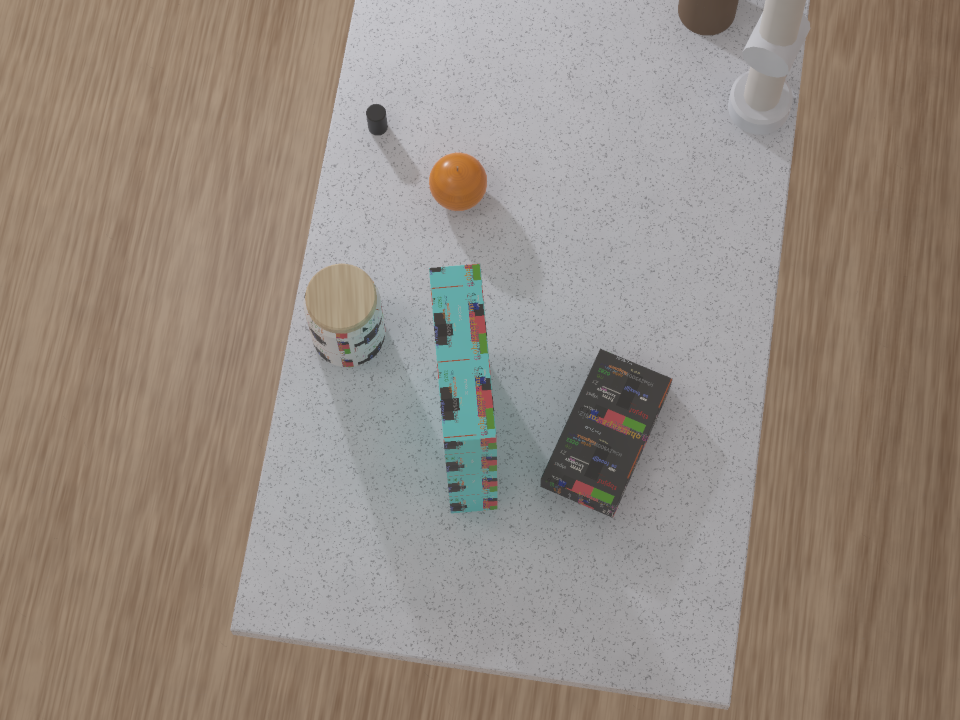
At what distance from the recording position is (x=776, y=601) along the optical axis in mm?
3146

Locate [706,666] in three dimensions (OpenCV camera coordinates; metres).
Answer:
(0.250, 0.338, 2.193)

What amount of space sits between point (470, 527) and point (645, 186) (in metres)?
0.469

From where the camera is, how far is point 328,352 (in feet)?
7.456

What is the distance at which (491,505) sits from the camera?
2.236 meters

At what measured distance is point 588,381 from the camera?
2267 mm

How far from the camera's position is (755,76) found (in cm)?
231.2

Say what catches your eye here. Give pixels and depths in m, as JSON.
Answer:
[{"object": "jar", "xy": [344, 315], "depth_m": 2.204}]

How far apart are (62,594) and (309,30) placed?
1.071m

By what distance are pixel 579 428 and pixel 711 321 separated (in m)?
0.215

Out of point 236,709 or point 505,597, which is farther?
point 236,709

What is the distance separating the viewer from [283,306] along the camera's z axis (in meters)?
3.322

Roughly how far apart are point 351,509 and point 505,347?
26.2 cm

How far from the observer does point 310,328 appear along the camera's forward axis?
2246mm

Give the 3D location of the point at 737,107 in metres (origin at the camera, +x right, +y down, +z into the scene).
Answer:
(0.308, -0.302, 2.381)

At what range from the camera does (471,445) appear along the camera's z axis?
2.012m

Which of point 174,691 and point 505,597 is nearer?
point 505,597

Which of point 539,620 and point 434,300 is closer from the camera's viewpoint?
point 434,300
